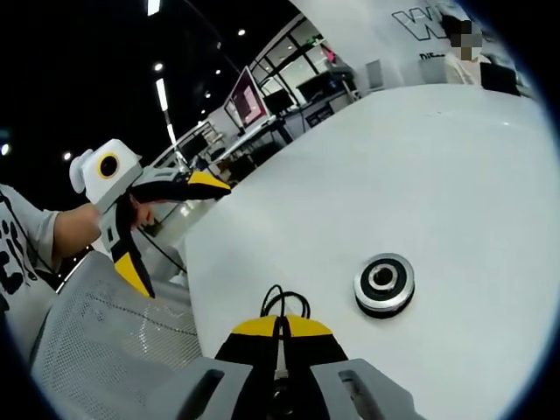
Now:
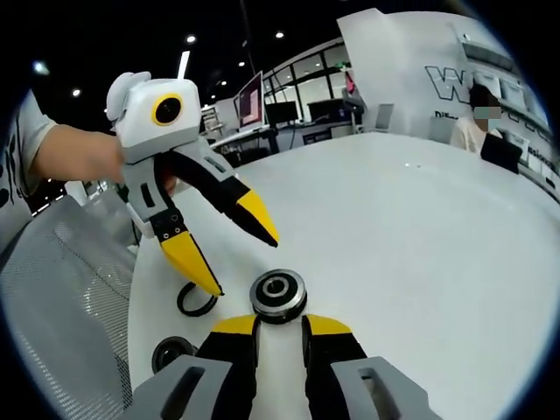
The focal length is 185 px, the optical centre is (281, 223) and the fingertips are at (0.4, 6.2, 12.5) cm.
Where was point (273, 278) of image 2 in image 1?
[377, 267]
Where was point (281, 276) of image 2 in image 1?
[385, 262]
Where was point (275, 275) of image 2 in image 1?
[378, 262]
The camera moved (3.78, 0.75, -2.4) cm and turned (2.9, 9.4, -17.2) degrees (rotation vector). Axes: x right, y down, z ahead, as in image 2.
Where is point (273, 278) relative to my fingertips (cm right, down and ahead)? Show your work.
In image 1: (377, 267)
Lens distortion: too large to triangulate
Depth: about 13.6 cm
Right of the camera: about -0.6 cm
Down from the camera: about 4.2 cm
Offset = (right, down, depth) - fingertips = (-0.6, 4.2, 13.6) - (0.4, 6.2, 12.5) = (-1.0, -2.0, 1.1) cm
Between the fingers? no
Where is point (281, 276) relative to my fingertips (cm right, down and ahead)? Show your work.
In image 1: (385, 262)
Lens distortion: too large to triangulate
Depth: about 13.8 cm
Right of the camera = (x - centre x) * depth / focal length = (281 - 281) * 13.8 / 185 = 0.0 cm
Down from the camera = (y - centre y) * depth / focal length = (276 - 223) * 13.8 / 185 = 4.0 cm
Offset = (right, down, depth) - fingertips = (0.0, 4.0, 13.8) - (0.4, 6.2, 12.5) = (-0.4, -2.2, 1.3) cm
Between the fingers? no
